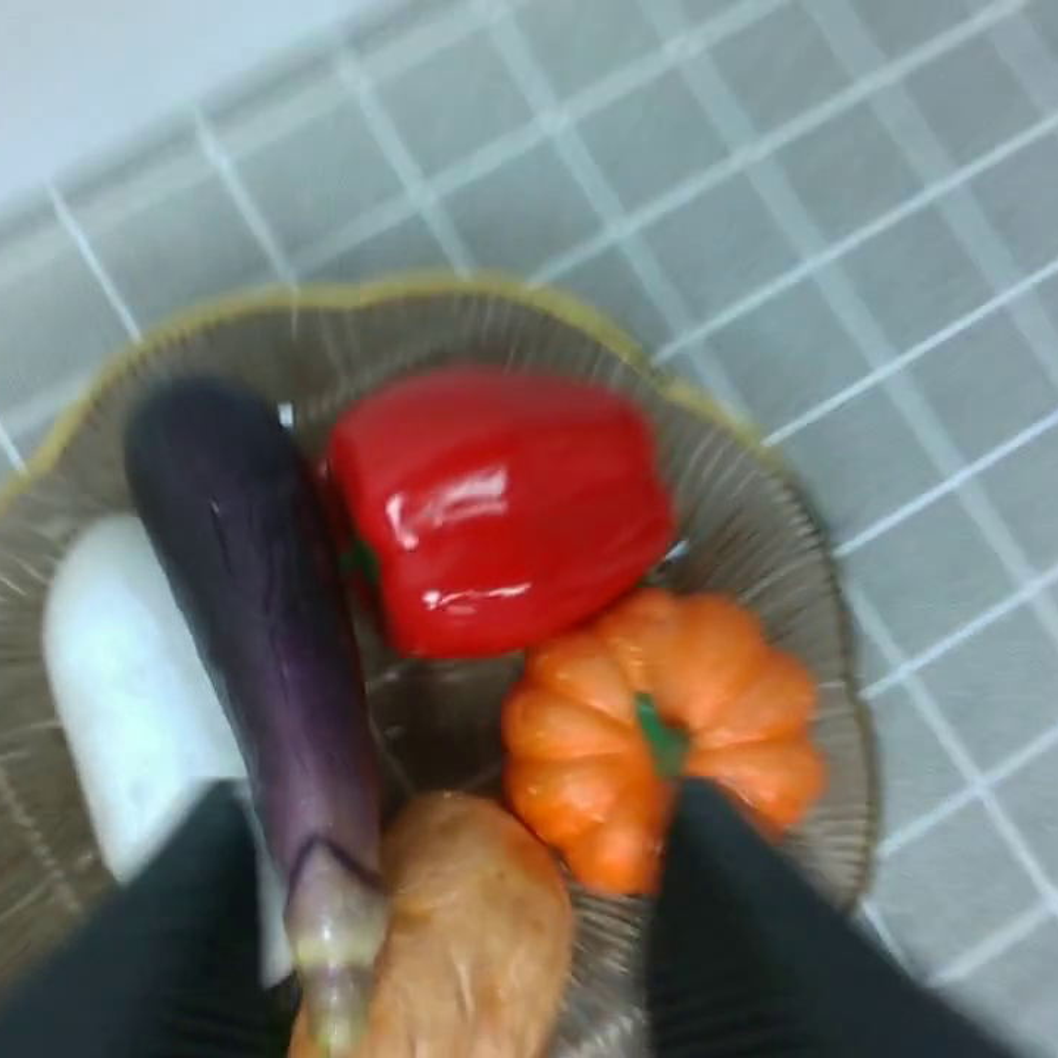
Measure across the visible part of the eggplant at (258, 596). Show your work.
Real size ≈ 14.2 cm
Edges: (184, 378), (379, 948)
Size in the image = √((379 − 184)² + (948 − 378)²) = 602 px
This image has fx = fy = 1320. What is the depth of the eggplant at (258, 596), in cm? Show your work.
Distance = focal length × real size ÷ size in the image = 1320 × 14.2 ÷ 602 = 31.1 cm
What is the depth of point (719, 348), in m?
0.41
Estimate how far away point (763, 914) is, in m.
0.09
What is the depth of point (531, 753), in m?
0.34
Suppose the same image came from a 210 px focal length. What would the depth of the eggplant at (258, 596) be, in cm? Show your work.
Distance = focal length × real size ÷ size in the image = 210 × 14.2 ÷ 602 = 5.0 cm
